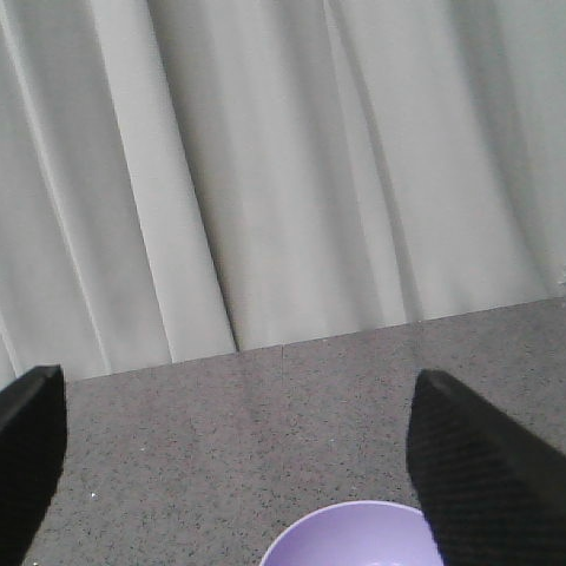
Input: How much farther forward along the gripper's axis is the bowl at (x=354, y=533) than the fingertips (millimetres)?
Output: 209 millimetres
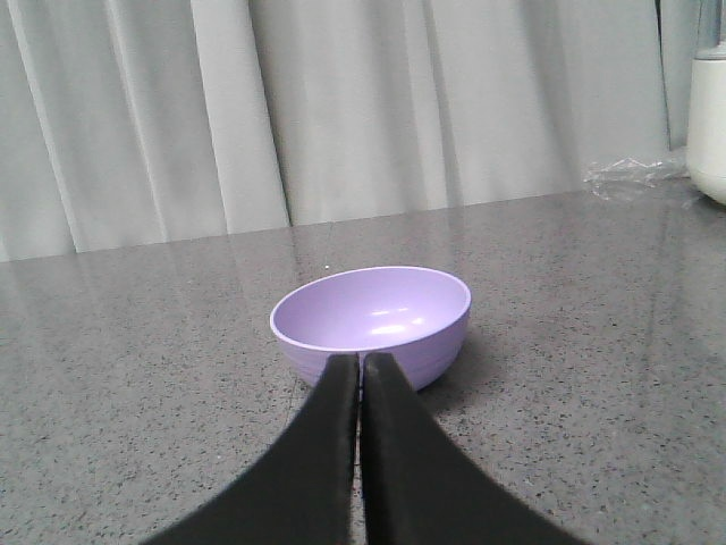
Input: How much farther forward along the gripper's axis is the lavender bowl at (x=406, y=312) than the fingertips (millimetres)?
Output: 274 millimetres
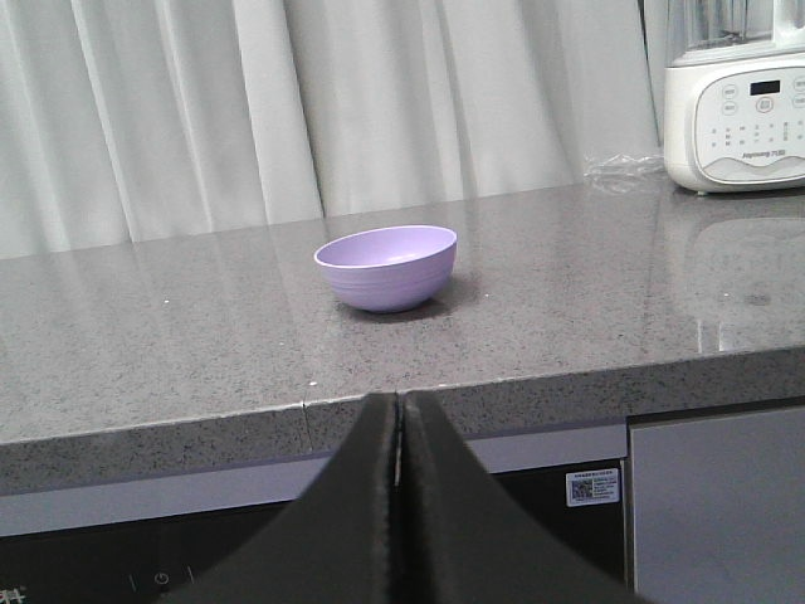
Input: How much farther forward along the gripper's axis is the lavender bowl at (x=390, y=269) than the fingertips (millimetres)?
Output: 386 millimetres
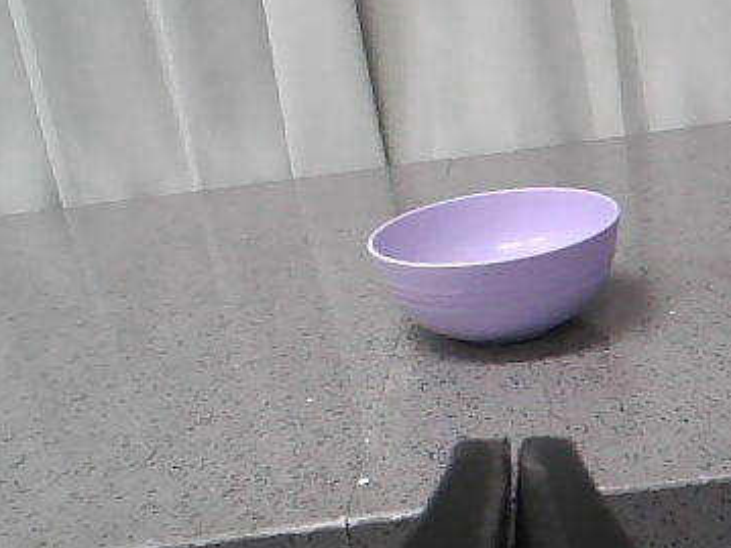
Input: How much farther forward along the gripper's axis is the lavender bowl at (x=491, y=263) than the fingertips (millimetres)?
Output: 336 millimetres
